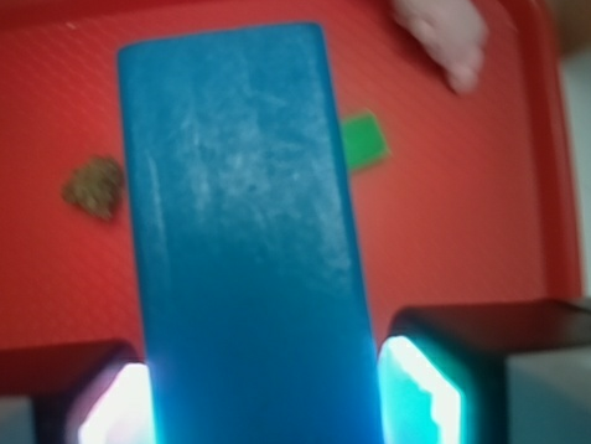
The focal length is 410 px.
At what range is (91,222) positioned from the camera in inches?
10.03

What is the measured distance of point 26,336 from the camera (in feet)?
0.822

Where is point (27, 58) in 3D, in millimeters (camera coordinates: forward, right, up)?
(249, -175, 108)

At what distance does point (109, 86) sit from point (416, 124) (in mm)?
203

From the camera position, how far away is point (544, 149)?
0.277 meters

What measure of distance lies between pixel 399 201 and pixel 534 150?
101 millimetres

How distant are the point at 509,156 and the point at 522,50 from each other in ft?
0.244

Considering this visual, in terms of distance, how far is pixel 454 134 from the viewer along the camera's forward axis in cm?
27.8

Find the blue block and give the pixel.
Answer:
[238, 243]

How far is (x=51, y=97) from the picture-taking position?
9.89 inches

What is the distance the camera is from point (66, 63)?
9.92 inches

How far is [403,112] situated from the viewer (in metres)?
0.274

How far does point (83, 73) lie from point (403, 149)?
216 mm

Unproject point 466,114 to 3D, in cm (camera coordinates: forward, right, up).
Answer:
(27.9, 11.5, 7.2)

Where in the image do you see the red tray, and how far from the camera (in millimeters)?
(4,292), 249 millimeters

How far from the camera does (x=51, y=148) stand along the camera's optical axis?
0.252 metres
